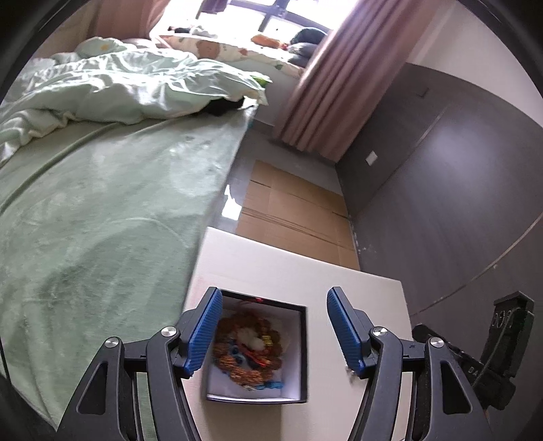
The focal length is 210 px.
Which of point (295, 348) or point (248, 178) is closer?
point (295, 348)

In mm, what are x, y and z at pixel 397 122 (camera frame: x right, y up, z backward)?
(784, 716, -1002)

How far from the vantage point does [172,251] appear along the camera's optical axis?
0.27 metres

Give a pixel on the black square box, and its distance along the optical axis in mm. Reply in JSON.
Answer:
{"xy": [303, 353], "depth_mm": 199}

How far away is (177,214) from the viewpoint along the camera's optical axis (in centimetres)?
30.1

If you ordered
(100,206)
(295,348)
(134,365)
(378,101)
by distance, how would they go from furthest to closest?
(378,101) > (100,206) > (295,348) > (134,365)

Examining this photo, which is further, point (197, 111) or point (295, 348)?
point (197, 111)

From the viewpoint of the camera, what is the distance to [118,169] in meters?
0.29

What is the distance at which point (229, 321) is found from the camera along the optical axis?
0.22 meters

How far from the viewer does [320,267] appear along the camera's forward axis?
35.5 cm

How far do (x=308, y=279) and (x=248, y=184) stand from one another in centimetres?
88.5

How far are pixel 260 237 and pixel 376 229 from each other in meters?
0.62

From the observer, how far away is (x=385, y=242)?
37.03 inches

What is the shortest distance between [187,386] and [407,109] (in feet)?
4.99

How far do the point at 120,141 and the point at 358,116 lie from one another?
153.2 cm

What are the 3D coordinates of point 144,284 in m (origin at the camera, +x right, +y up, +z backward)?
(-0.158, -0.059, -0.219)

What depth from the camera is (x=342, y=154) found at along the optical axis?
5.105 feet

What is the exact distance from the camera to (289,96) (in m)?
1.31
